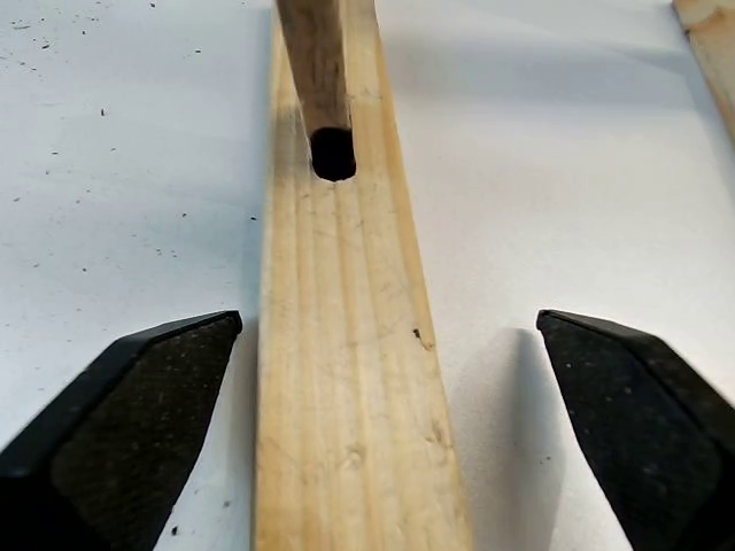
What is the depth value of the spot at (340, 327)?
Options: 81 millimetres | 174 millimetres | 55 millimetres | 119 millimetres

81 millimetres

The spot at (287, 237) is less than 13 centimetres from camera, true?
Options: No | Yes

Yes

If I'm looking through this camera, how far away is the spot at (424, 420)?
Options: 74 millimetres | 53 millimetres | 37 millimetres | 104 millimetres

74 millimetres

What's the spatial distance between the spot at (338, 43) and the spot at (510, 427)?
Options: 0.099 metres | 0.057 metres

0.099 metres

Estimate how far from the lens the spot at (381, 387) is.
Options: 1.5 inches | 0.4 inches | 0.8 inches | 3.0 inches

3.0 inches

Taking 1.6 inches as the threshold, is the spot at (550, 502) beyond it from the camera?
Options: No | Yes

Yes

